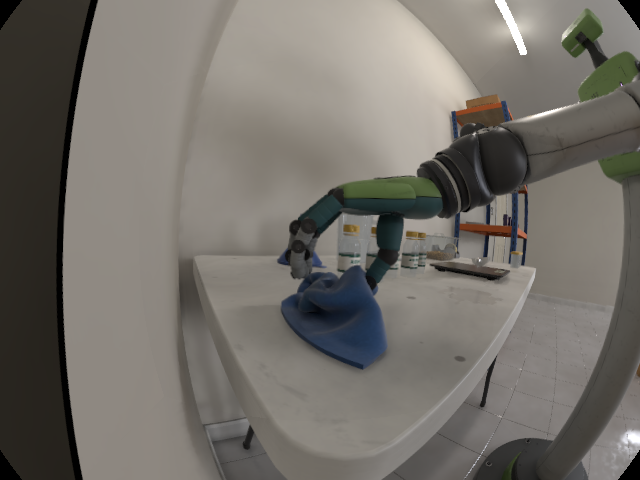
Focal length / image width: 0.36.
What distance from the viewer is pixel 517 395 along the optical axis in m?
0.741

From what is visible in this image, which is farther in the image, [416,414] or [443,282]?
[443,282]

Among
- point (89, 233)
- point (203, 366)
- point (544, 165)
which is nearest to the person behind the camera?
point (89, 233)

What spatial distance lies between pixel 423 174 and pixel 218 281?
0.311m

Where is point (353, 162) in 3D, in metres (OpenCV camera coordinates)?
(0.131, -0.302, 0.858)

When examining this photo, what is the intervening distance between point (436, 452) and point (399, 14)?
8.324 feet

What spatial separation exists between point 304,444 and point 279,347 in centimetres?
9.1

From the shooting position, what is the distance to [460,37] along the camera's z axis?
48.45 inches

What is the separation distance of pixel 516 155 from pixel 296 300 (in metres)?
0.270

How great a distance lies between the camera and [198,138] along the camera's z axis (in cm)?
54.1

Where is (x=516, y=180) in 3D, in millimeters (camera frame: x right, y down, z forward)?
(187, -57, 158)

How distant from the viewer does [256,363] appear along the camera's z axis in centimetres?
13.3

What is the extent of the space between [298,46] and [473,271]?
96.7 centimetres

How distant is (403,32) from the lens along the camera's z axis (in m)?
1.048

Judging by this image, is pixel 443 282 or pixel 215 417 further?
pixel 215 417

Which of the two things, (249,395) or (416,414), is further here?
(249,395)

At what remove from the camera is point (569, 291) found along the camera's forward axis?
1987mm

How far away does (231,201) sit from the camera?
618mm

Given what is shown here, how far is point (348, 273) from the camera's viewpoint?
0.733ft

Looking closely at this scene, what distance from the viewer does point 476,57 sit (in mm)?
1406

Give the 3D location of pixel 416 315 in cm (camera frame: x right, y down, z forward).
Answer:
(11.1, 8.7, 24.1)

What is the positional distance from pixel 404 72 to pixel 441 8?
3.263 ft

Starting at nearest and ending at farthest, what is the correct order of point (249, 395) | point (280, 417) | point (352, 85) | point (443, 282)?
point (280, 417), point (249, 395), point (443, 282), point (352, 85)
